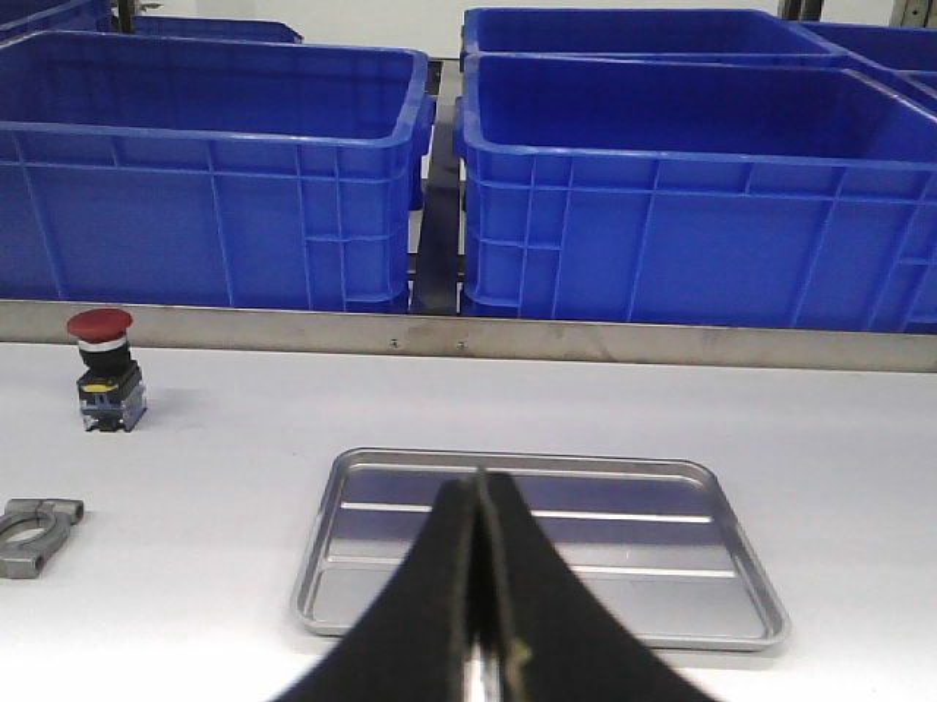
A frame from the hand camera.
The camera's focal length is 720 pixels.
> Suppose you drive the end effector forward by 100 mm. Would you still come up short of the tray seen at (649,533)? Yes or no?
yes
> For the gripper to line up with the tray seen at (649,533), what vertical move in the gripper frame is needed in millimeters?
178 mm down
> Which direction, left or right, aligns the end effector with the tray seen at (649,533)?
right
